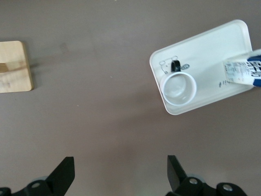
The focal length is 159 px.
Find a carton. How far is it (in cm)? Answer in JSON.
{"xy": [242, 71], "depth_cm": 43.4}
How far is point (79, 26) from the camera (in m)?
0.49
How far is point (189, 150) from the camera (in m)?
0.58
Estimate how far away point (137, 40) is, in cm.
49.4
